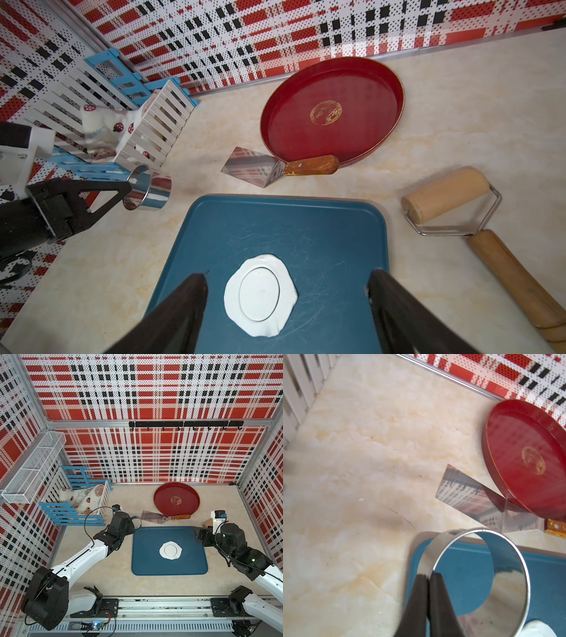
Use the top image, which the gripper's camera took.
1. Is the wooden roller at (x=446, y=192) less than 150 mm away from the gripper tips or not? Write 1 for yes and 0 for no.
0
